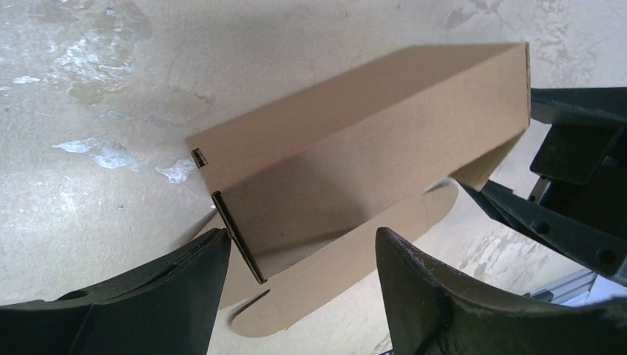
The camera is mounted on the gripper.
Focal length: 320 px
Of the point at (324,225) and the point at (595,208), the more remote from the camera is the point at (595,208).
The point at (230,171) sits 13.0 cm from the camera.
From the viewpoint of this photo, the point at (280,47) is 20.1 cm away.
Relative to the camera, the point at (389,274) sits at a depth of 12.1 cm.
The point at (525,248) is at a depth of 47.7 cm.
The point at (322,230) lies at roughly 14.1 cm from the camera.
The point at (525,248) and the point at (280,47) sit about 47.4 cm from each other.
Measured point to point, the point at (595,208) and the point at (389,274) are 15.9 cm apart.
